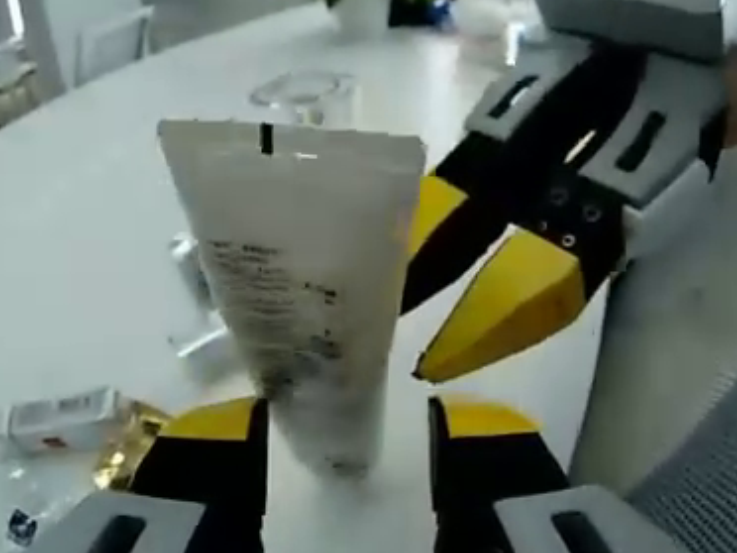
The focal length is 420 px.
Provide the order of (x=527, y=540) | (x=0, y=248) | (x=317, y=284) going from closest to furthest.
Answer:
(x=527, y=540) < (x=317, y=284) < (x=0, y=248)

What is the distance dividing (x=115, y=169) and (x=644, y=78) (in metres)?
0.547

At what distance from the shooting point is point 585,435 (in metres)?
0.208

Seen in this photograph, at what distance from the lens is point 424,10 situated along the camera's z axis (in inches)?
36.39

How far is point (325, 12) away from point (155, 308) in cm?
131.9

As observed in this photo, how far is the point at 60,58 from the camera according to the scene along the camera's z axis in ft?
5.540

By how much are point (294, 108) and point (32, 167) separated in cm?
61.1

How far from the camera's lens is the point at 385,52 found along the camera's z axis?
0.775 meters

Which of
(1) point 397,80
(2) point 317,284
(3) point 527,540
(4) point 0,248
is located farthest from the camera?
(1) point 397,80

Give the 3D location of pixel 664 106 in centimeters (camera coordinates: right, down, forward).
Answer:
(9.0, -4.6, 9.4)

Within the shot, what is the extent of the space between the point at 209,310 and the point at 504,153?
0.779 ft

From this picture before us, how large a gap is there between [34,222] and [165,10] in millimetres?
3022

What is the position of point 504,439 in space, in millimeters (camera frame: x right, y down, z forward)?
(31, 37, 87)

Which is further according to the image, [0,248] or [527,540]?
[0,248]

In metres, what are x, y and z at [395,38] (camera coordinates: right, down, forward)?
(0.073, -0.558, 0.878)

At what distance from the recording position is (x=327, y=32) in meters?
0.959

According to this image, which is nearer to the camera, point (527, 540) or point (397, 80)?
point (527, 540)

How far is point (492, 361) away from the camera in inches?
4.24

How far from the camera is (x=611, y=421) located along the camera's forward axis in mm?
210

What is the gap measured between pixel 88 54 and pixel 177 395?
1073mm

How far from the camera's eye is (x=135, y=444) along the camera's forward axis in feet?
0.675

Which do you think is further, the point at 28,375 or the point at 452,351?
the point at 28,375

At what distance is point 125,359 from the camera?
0.832ft
